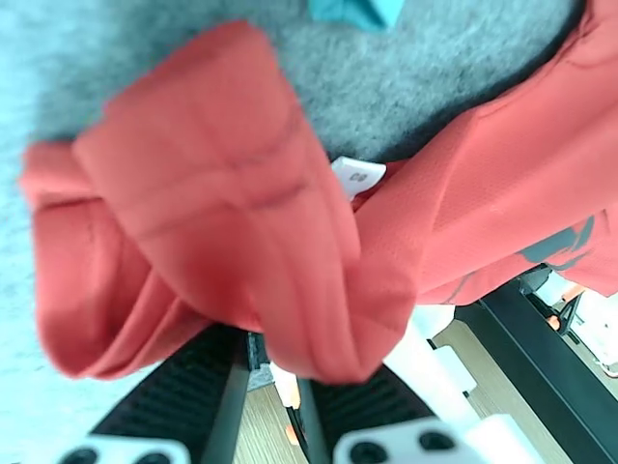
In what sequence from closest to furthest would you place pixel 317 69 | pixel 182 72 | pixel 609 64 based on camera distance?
1. pixel 182 72
2. pixel 317 69
3. pixel 609 64

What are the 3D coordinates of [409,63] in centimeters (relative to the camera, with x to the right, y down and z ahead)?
(2.9, -4.3, 11.5)

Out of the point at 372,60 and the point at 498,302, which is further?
the point at 498,302

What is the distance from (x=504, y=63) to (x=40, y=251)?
0.436 feet

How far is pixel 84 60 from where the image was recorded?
8.3 centimetres

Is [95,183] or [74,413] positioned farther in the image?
[74,413]

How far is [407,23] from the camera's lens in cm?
10.6

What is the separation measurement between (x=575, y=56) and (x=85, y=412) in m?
0.22

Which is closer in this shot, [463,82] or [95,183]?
[95,183]

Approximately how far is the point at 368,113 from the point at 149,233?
6.7cm

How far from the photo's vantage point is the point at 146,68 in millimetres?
85

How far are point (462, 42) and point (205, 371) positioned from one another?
105 mm

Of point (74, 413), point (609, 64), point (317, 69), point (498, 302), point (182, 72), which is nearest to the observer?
point (182, 72)

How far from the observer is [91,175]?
89mm

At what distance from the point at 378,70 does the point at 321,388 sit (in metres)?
0.08

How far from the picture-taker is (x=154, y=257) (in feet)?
0.32

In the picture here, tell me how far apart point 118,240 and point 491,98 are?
112 millimetres

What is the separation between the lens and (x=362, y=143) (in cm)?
13.1

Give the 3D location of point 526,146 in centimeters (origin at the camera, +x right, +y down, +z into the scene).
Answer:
(6.9, -2.5, 13.4)

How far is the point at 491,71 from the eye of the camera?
0.13 m

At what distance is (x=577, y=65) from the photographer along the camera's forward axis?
127 mm

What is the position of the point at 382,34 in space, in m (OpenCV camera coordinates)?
(0.020, -0.046, 0.105)

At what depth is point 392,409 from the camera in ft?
0.28
